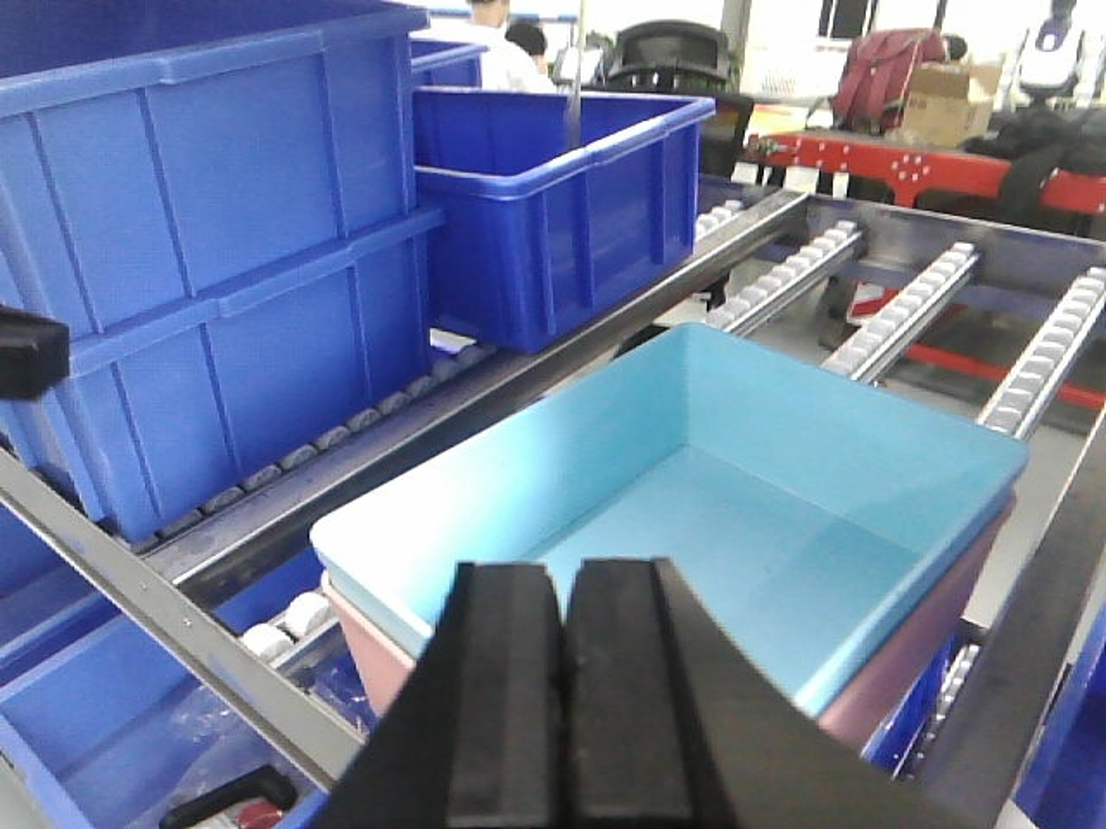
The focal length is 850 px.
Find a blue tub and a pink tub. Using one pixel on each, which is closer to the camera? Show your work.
Blue tub: at (742, 467), depth: about 65.4 cm
Pink tub: at (374, 641), depth: about 44.8 cm
Comparison: 44.8 < 65.4
Answer: pink tub
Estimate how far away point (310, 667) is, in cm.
61.2
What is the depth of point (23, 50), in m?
0.87
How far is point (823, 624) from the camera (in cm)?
52.3
